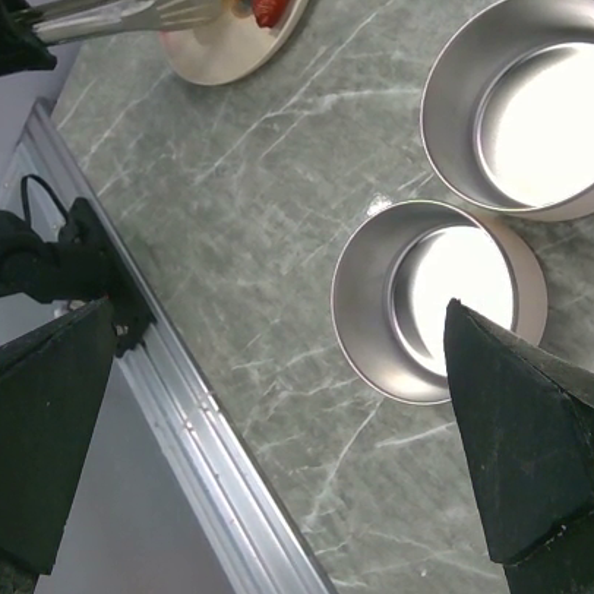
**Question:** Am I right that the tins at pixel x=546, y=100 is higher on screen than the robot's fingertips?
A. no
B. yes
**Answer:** B

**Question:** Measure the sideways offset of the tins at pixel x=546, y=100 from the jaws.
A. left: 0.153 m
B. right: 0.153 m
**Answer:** B

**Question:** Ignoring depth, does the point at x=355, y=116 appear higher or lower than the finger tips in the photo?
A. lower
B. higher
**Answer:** B

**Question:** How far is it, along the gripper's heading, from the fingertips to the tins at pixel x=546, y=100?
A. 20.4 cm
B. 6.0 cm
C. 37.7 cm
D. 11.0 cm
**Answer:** A

